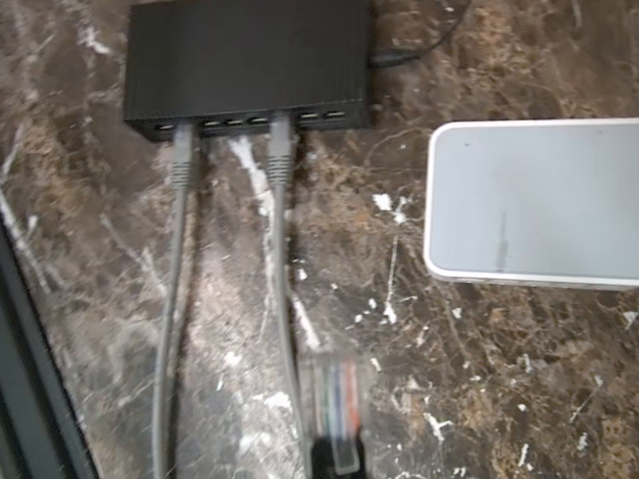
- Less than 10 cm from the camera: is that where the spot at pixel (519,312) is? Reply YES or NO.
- NO
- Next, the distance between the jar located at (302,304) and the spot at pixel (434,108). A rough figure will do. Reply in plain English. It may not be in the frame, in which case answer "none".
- none
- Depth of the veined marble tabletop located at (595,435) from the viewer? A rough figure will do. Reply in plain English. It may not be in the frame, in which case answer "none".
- About 18 cm from the camera.
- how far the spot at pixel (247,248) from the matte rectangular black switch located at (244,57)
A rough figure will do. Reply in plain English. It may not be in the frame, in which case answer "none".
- Approximately 9 cm.
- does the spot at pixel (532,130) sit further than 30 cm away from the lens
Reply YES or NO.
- NO
